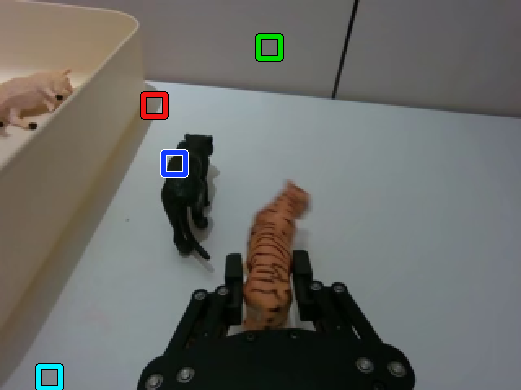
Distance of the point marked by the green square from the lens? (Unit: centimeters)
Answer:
Roughly 36.2 cm.
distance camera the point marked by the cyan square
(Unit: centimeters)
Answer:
Roughly 15.9 cm.
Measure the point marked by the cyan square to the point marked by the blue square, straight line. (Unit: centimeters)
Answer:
Roughly 12.9 cm.
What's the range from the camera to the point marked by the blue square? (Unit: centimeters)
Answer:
Roughly 20.1 cm.
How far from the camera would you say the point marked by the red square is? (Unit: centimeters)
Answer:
Roughly 34.2 cm.
